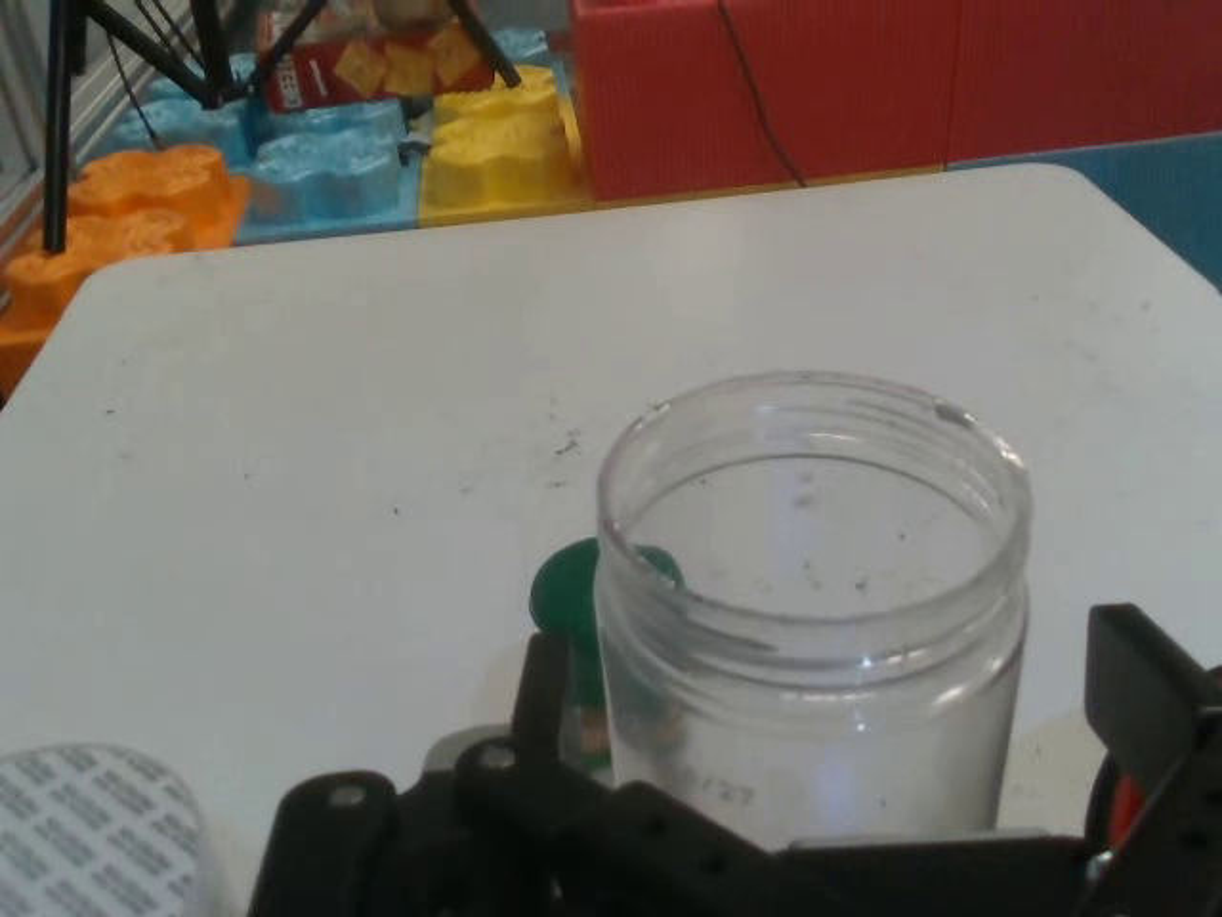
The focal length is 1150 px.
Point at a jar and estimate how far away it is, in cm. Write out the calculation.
Location: (812, 658)
Endpoints: (596, 606), (1025, 615)
Apparent span = √((1025 − 596)² + (615 − 606)²) = 429 px
Real span ≈ 5.9 cm
Distance = focal length × real span ÷ apparent span = 1150 × 5.9 ÷ 429 = 15.8 cm
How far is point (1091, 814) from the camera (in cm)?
25.0
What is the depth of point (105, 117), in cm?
108.6
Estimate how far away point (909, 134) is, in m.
0.930
